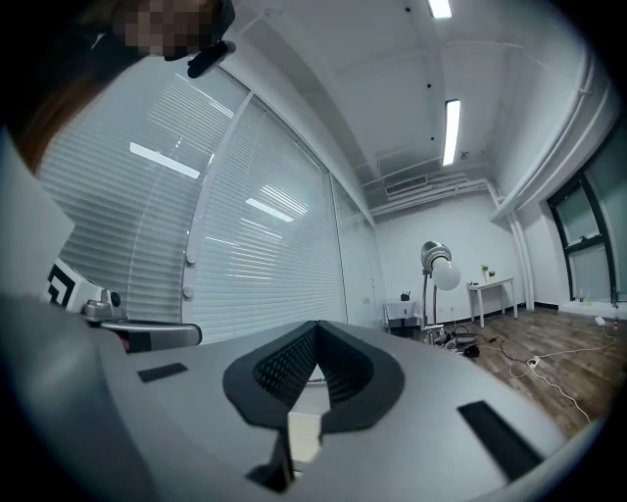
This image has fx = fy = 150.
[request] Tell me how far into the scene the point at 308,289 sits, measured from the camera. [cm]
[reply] 85.7 cm.
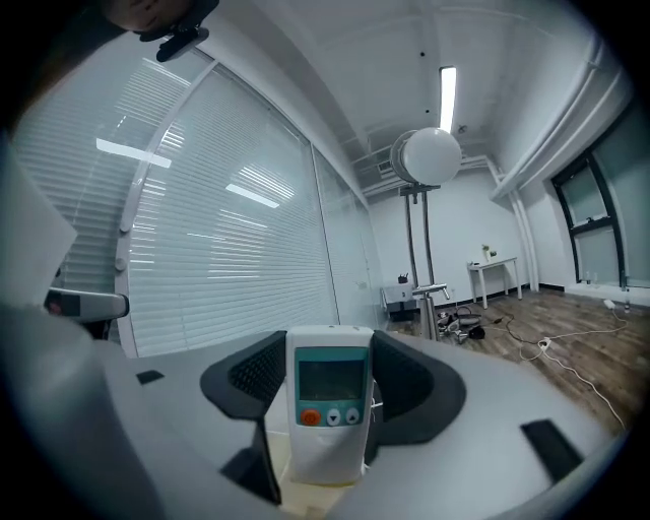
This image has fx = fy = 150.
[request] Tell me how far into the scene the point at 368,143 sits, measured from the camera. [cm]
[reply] 247.6 cm.
